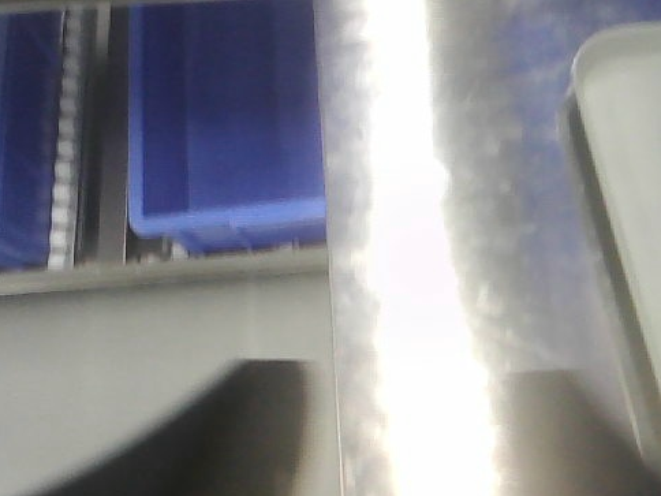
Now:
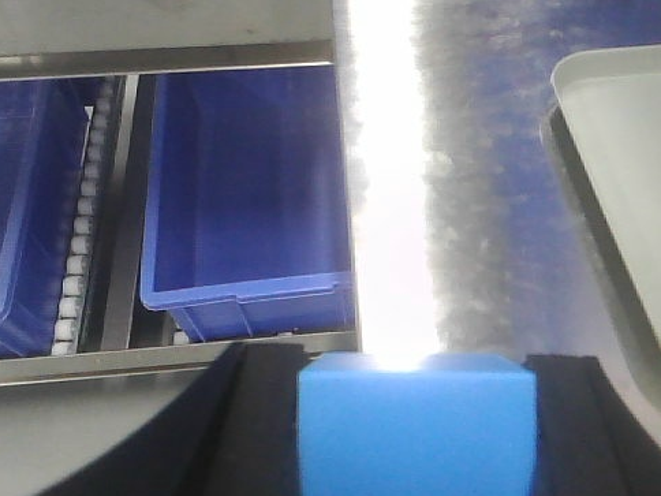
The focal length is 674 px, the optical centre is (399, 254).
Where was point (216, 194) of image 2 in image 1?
[206, 91]
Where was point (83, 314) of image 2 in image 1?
[77, 221]
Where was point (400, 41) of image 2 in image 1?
[394, 0]
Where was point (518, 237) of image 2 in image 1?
[523, 281]
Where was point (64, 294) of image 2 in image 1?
[56, 200]
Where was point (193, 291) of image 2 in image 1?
[185, 218]
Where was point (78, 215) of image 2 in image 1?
[62, 117]
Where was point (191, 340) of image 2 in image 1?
[190, 254]
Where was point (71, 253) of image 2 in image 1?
[58, 159]
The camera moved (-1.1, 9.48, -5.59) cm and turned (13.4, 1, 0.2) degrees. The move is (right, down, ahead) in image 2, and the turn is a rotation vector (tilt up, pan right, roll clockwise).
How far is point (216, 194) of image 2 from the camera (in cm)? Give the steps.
Same point in image 1: (206, 91)
Lens distortion: small
Corrected for the turn = (206, 91) rotated by (-13.4, -1, -0.2) degrees = (198, 252)
Parallax in y = 252 - 194 = 58 px
Pixels from centre = 252 - 254 = -2 px
Depth = (focal length * move down - pixels from centre * move ahead) / parallax = (674 * 9.48 - (-2) * (-5.59)) / 58 = (6389.52 - 11.18) / 58 = 6378.34 / 58 = 110.0 cm
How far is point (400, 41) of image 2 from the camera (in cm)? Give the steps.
Same point in image 1: (394, 0)
Lens distortion: small
Corrected for the turn = (394, 0) rotated by (-13.4, -1, -0.2) degrees = (382, 168)
Parallax in y = 168 - 41 = 127 px
Pixels from centre = 168 - 254 = -86 px
Depth = (focal length * move down - pixels from centre * move ahead) / parallax = (674 * 9.48 - (-86) * (-5.59)) / 127 = (6389.52 - 480.74) / 127 = 5908.78 / 127 = 46.5 cm
